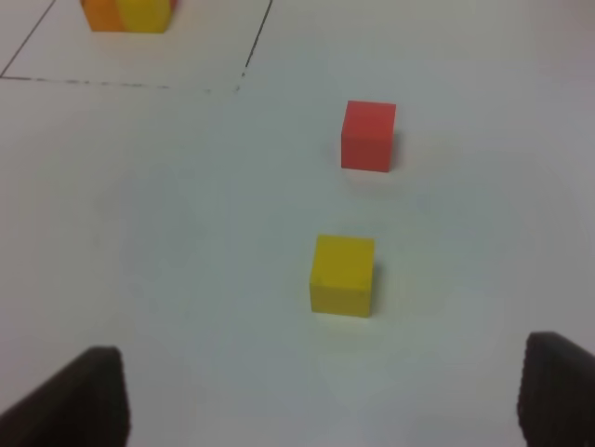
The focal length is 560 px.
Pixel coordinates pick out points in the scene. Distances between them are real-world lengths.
**Question:** how far is it the spot at pixel 557,307 to the spot at pixel 44,290
**Answer:** About 364 mm apart.

**Question:** Please tell me the depth of the spot at pixel 200,261 as seen from the camera.
**Answer:** 424 mm.

**Question:** Next, the distance between the spot at pixel 231,360 and the spot at pixel 312,135.
**Answer:** Close to 222 mm.

**Question:** Which one is farther, camera-wise: the spot at pixel 270,383 or the spot at pixel 44,290?
**Answer:** I'd go with the spot at pixel 44,290.

**Question:** What's the depth of the spot at pixel 35,90 in this frame?
**Answer:** 568 mm from the camera.

**Question:** Work out how far the spot at pixel 312,135 is from the camera's viewpoint.
**Answer:** It's roughly 503 mm from the lens.

**Question:** Where along the depth axis is the spot at pixel 231,360, counting from the camera?
**Answer:** Looks like 373 mm.

